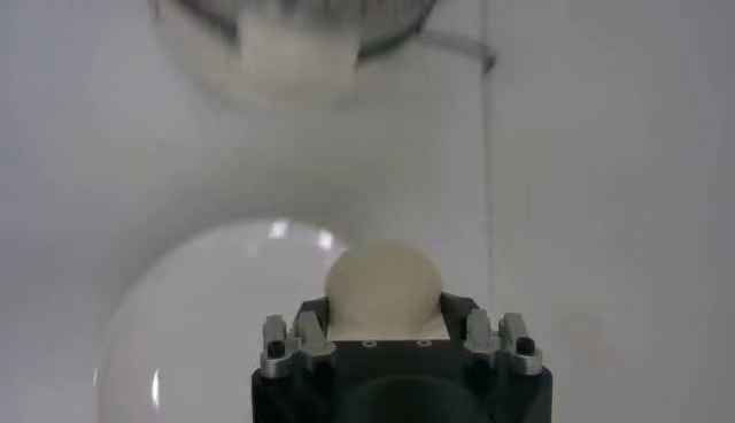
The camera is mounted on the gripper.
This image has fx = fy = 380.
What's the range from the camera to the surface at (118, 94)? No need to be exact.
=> about 388 millimeters
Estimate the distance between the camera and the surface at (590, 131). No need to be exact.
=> about 628 millimeters
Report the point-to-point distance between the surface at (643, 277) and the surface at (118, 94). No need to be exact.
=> about 819 millimeters
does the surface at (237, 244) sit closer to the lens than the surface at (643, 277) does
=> yes
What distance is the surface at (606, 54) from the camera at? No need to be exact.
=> about 649 millimeters
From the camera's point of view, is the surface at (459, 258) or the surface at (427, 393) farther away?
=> the surface at (459, 258)
